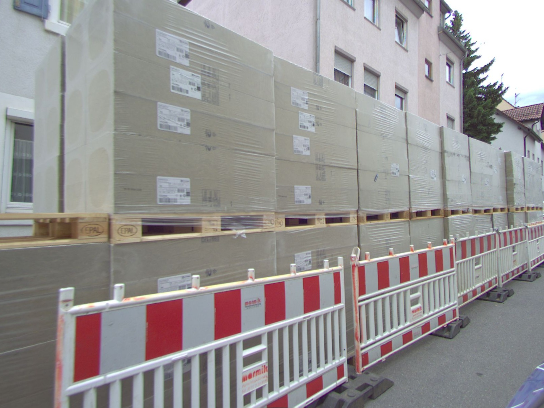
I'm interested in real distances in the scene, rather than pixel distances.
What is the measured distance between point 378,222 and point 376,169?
56 cm

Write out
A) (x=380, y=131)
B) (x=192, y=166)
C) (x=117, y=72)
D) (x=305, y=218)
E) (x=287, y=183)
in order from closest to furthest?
1. (x=117, y=72)
2. (x=192, y=166)
3. (x=287, y=183)
4. (x=305, y=218)
5. (x=380, y=131)

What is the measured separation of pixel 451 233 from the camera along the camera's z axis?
14.8 ft

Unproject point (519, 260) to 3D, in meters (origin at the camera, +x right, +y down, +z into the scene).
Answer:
(4.83, 1.06, 6.54)

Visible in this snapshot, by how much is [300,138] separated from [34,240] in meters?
1.96

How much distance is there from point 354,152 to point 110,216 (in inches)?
94.1

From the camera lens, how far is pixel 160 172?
1.98 m

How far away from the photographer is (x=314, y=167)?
2.95 meters

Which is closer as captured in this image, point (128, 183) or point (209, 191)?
point (128, 183)

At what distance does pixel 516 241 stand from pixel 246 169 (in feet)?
21.3

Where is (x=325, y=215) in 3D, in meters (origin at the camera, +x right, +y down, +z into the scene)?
(0.49, 0.10, 3.06)

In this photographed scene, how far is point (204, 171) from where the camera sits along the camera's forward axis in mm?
2129

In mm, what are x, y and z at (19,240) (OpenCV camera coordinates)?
(-1278, 178, 1726)

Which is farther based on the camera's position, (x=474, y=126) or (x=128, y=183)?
(x=474, y=126)

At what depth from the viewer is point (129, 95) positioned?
69.8 inches

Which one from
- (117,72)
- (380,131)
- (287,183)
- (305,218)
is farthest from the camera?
(380,131)

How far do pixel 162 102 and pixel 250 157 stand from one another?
712 mm

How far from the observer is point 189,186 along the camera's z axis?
201 centimetres

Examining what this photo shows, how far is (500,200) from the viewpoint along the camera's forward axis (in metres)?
7.04

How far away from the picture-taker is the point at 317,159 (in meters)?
3.00

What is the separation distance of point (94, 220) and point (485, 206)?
672cm

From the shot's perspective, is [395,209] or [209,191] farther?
[395,209]

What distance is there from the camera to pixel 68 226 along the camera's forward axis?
1667 millimetres
